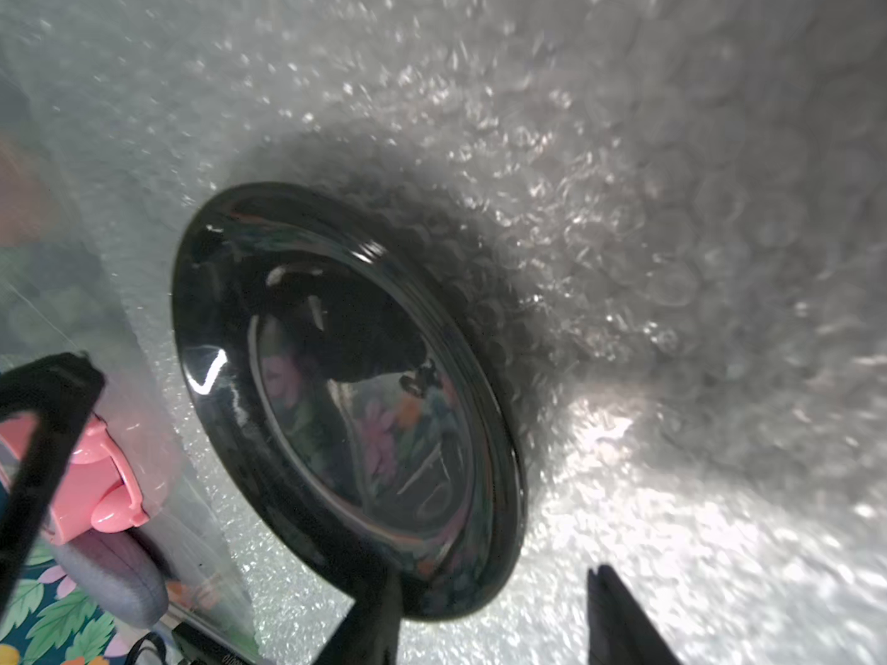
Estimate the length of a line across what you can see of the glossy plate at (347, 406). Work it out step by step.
Physical span ≈ 14.0 cm
Edge pixels: (224, 193), (468, 612)
Apparent span = sqrt((468 - 224)^2 + (612 - 193)^2) = 485 px
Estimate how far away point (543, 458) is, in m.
0.127
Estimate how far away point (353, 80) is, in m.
0.114
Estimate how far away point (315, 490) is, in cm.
16.4
